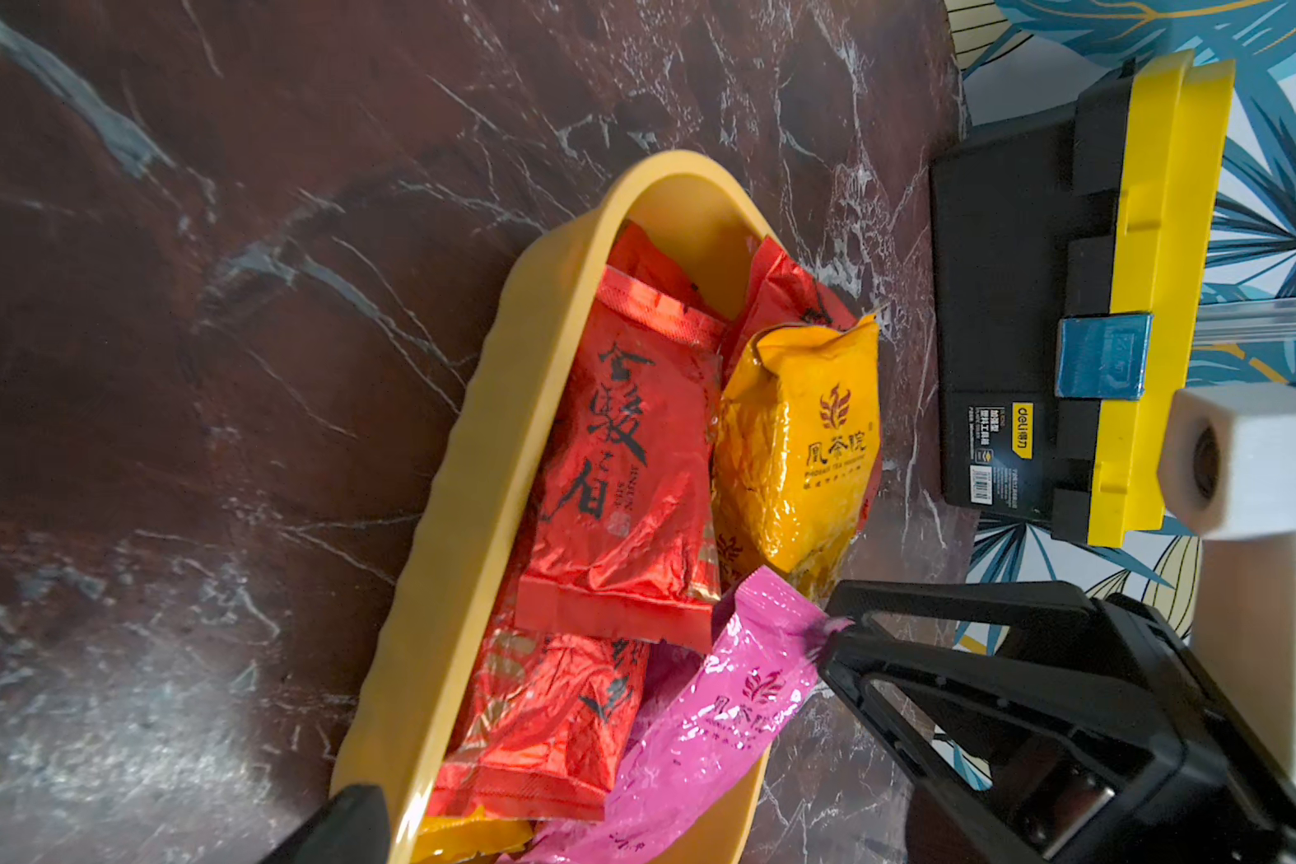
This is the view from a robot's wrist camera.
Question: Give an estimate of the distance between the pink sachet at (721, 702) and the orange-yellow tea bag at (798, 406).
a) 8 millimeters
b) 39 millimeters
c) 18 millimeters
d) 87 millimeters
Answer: d)

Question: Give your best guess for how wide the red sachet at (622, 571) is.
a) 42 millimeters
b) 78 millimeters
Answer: a)

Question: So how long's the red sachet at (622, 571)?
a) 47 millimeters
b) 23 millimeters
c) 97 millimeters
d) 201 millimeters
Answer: c)

